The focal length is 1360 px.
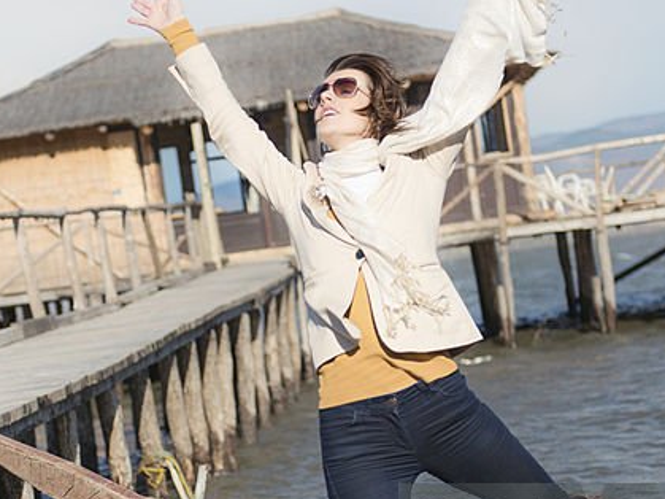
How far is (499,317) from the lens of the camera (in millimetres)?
24306

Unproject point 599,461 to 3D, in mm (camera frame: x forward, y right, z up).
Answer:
(12153, 2372, -1891)

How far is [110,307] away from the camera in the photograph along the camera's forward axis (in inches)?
624

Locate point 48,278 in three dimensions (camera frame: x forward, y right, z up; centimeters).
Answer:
(2320, -491, -50)

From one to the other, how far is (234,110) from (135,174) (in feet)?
67.5

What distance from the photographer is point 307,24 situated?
28296 mm

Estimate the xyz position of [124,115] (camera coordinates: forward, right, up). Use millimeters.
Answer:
(23367, -3579, 2301)

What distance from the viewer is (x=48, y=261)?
76.7 feet

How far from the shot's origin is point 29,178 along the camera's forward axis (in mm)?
24190

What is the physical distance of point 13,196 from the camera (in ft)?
79.2

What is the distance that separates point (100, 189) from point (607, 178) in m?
8.67

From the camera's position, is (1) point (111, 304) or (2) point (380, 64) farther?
(1) point (111, 304)

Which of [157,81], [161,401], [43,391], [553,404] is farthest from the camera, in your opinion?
[157,81]

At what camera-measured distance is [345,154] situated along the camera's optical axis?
11.8 feet

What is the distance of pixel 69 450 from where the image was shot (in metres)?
9.46

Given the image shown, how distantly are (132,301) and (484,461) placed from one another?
1388cm

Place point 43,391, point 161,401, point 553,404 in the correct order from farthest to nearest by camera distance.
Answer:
point 161,401 > point 553,404 > point 43,391

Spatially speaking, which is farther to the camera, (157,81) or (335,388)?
(157,81)

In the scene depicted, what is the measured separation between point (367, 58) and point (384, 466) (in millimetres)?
1081

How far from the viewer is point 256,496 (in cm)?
1185

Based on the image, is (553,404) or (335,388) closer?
(335,388)

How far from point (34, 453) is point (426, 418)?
2052 millimetres

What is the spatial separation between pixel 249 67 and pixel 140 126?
10.1ft
